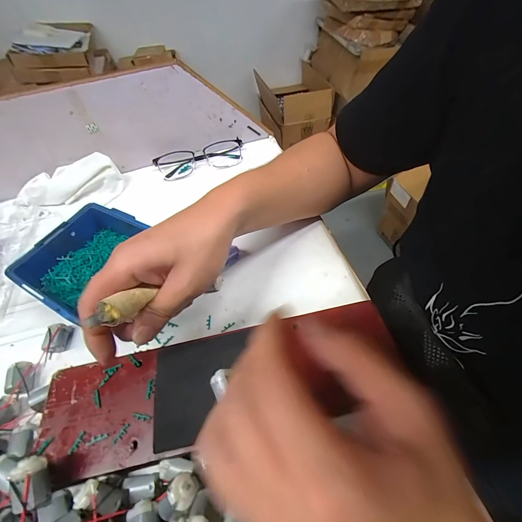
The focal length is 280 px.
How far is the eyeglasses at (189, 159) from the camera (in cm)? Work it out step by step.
Edges: (153, 164), (243, 142)
Actual span ≈ 14.9 cm
Span in the image = √((243 − 153)² + (164 − 142)²) = 93 px
Depth = focal length × actual span / span in the image = 280 × 14.9 / 93 = 44.9 cm
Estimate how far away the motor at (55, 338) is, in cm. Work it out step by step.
Edges: (62, 323), (52, 353)
Actual span ≈ 3.2 cm
Span in the image = √((62 − 52)² + (353 − 323)²) = 32 px
Depth = focal length × actual span / span in the image = 280 × 3.2 / 32 = 28.0 cm
